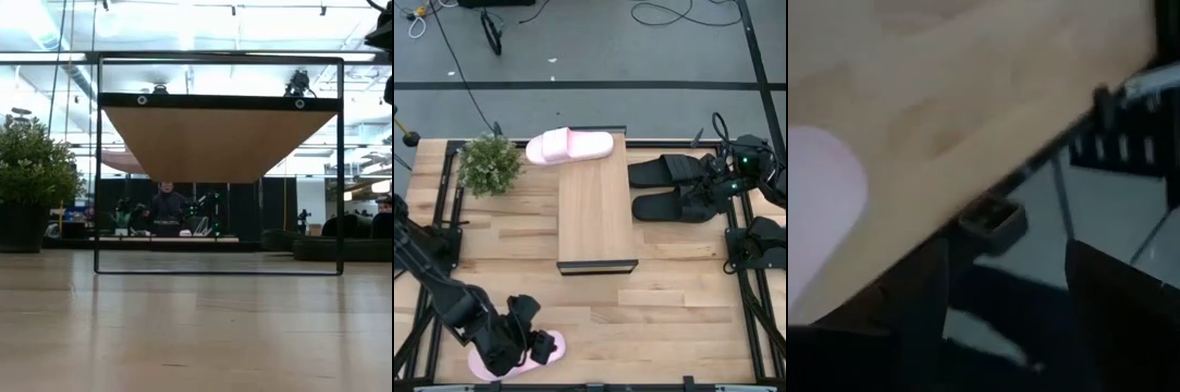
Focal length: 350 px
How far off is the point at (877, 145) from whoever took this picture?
It's 0.258 m away.

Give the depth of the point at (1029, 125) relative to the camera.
Around 0.364 m.

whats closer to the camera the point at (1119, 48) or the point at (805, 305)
The point at (805, 305), by the look of it.

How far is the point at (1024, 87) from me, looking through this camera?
About 0.351 m from the camera.

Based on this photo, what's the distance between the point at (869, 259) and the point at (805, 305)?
Around 0.053 m, point to point.

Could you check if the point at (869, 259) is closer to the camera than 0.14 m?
No

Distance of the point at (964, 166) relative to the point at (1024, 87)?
Roughly 0.107 m.

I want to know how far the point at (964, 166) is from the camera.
About 0.314 m from the camera.

